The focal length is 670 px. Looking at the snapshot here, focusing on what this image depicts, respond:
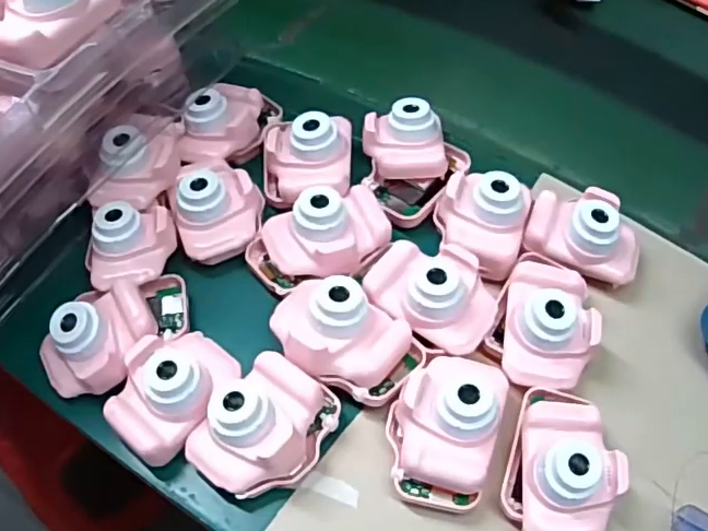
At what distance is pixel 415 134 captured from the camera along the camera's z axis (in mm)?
490

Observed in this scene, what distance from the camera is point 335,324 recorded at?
0.386 metres

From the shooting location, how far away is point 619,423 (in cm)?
39.8

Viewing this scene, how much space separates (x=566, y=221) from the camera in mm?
448

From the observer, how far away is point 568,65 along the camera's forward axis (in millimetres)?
605

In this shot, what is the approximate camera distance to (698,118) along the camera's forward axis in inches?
22.65

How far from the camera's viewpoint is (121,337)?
398 mm

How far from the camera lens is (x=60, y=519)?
35.38 inches
